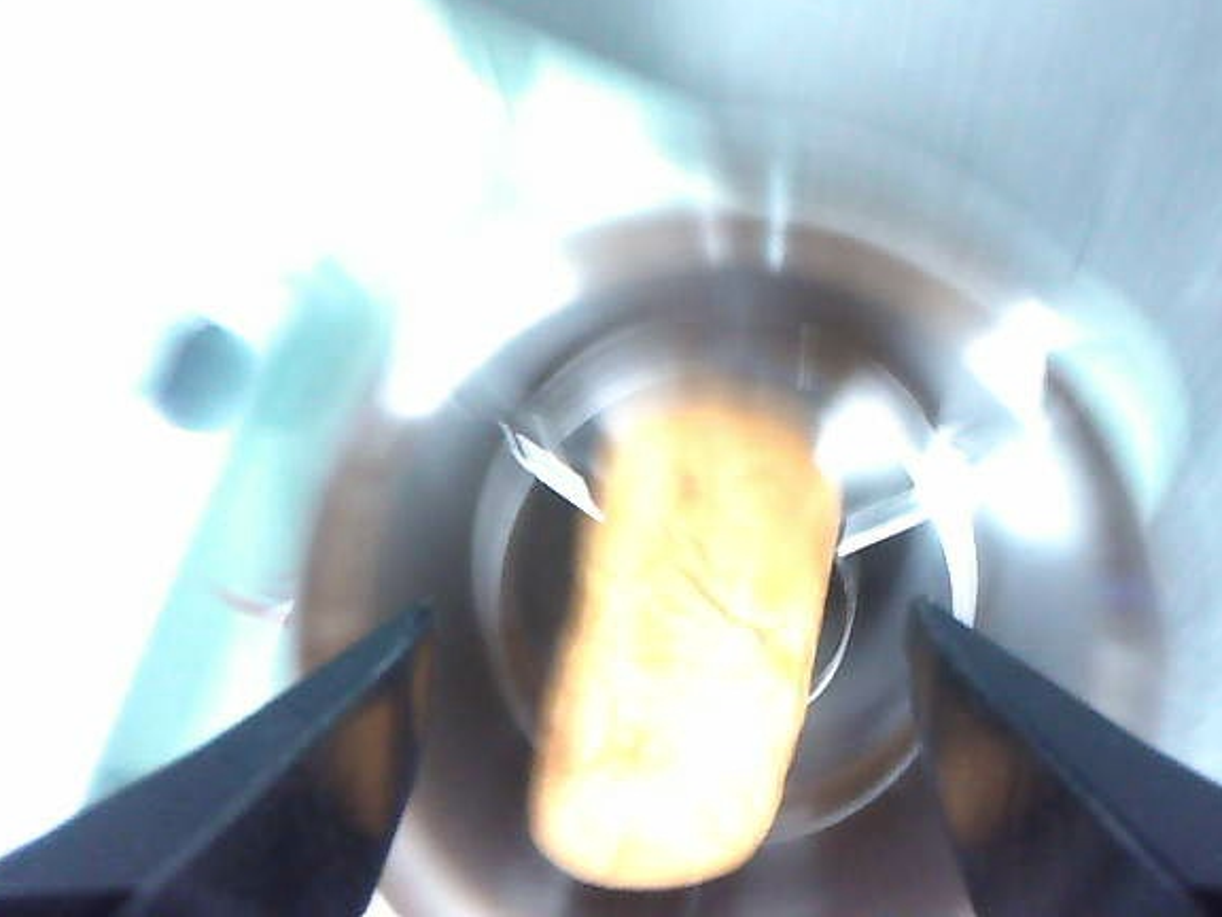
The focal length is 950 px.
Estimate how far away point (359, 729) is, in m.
0.097
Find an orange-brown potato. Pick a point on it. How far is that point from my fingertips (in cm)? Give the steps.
Where the fingertips would meet: at (676, 634), depth: about 12.3 cm
Orange-brown potato: at (686, 631), depth: about 16.7 cm
Forward = object depth - fingertip depth = 16.7 - 12.3 = 4.4 cm
Right of the fingertips: about 0.2 cm
Down from the fingertips: about 1.0 cm
Distance = sqrt(forward^2 + right^2 + down^2) = sqrt(4.4^2 + 0.2^2 + 1.0^2) = 4.5 cm
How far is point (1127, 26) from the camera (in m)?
0.275
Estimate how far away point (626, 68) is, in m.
0.290
